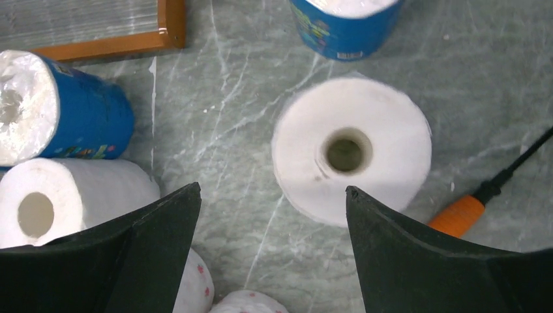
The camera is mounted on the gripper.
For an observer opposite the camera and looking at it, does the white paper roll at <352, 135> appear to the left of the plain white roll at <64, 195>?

yes

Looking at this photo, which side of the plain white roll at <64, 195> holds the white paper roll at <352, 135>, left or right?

right

